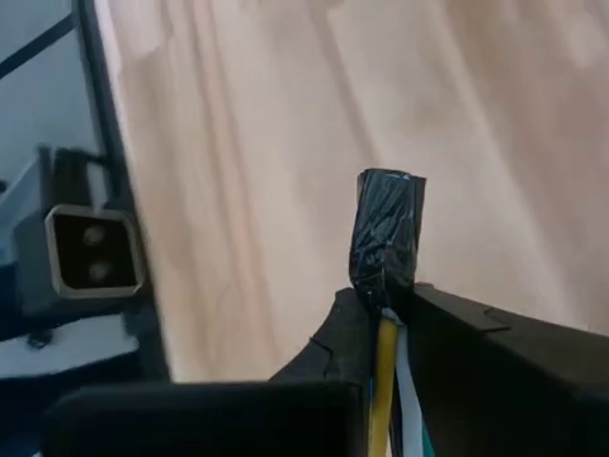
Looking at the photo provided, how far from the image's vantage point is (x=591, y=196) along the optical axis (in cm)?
14.5

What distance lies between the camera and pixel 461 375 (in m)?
0.068

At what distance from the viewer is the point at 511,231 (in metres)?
0.156

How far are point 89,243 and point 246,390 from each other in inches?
7.80

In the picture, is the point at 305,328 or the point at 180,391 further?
the point at 305,328

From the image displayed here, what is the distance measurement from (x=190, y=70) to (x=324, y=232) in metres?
0.126

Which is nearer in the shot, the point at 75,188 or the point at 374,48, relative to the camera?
the point at 374,48

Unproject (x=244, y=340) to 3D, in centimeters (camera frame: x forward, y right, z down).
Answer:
(20.4, -2.9, 5.5)

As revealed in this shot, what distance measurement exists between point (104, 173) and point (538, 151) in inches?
9.10

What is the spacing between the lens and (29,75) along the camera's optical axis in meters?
1.615

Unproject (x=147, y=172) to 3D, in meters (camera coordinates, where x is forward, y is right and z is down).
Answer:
(0.245, -0.089, -0.032)

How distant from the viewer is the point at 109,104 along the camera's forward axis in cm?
26.5

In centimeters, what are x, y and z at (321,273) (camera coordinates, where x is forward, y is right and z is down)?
(19.1, 0.8, 2.1)

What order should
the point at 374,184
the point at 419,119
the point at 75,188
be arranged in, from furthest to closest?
the point at 75,188, the point at 419,119, the point at 374,184

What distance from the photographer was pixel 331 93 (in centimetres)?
19.8

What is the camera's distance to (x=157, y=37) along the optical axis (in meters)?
0.253

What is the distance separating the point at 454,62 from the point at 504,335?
0.149 metres

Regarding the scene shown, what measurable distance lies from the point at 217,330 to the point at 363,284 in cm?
13.6

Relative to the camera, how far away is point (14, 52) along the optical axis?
5.522ft

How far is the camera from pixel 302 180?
0.200 m

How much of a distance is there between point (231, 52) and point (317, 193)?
97 mm

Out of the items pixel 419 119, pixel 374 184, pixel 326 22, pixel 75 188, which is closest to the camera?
pixel 374 184

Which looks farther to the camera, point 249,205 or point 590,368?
point 249,205
